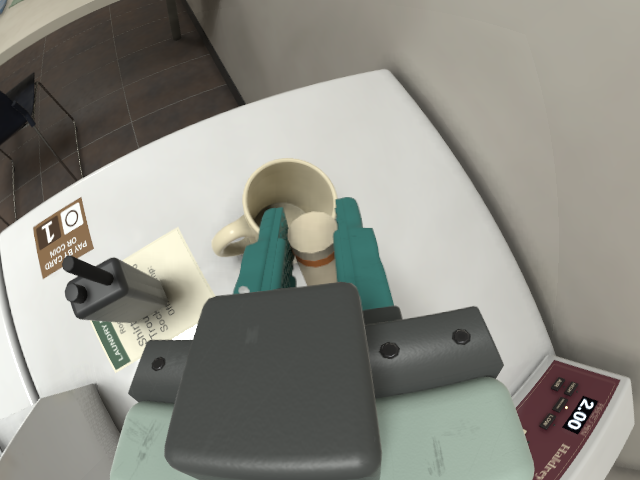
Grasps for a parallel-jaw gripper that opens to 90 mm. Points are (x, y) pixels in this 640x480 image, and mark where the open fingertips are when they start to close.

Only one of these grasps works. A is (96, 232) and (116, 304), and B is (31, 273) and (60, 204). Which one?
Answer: A

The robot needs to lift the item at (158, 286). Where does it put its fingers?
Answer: [[58, 326], [98, 236]]

